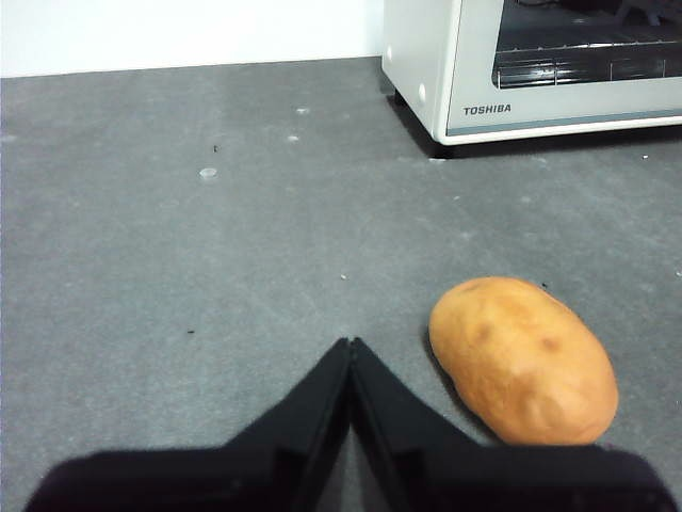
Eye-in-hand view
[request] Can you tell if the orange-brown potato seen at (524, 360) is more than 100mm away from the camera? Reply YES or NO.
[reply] YES
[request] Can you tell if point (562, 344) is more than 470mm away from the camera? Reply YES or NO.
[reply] NO
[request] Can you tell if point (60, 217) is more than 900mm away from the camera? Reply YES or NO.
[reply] NO
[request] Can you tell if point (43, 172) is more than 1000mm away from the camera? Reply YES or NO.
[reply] NO
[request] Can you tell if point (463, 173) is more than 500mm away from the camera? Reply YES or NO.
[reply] NO
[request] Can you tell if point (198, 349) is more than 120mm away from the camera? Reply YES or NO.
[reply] YES
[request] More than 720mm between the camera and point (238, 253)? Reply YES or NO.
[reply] NO
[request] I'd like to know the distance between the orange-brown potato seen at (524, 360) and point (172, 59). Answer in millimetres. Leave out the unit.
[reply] 663
